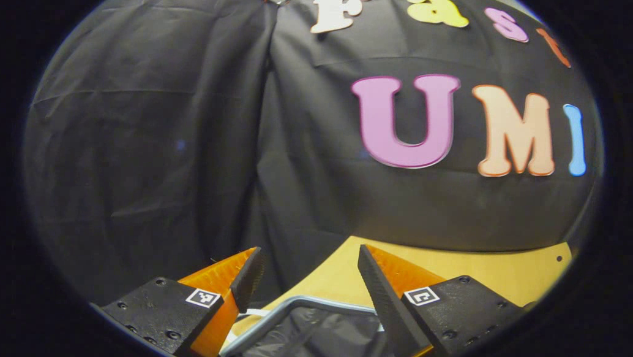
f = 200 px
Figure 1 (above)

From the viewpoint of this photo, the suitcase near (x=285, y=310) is 321 mm away.
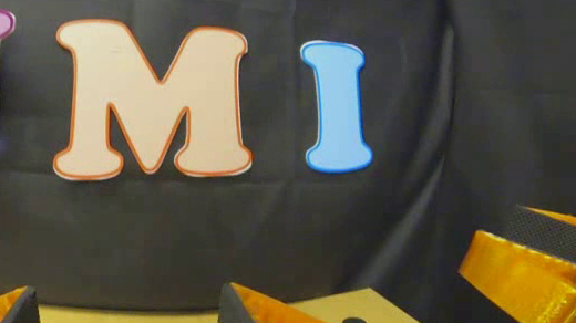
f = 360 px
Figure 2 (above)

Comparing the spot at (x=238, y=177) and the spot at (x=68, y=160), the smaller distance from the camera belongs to the spot at (x=68, y=160).
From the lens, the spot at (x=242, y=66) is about 601 mm away.
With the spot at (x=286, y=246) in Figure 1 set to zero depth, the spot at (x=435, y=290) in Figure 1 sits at -773 mm.
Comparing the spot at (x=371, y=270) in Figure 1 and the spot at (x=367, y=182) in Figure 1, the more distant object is the spot at (x=367, y=182) in Figure 1.
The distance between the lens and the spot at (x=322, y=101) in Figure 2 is 687 mm.
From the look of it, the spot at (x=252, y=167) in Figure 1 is 733 mm from the camera.
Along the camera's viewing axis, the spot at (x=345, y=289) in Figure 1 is 447 mm out.
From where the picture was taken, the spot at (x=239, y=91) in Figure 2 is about 602 mm away.
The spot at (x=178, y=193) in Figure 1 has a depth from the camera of 501 mm.
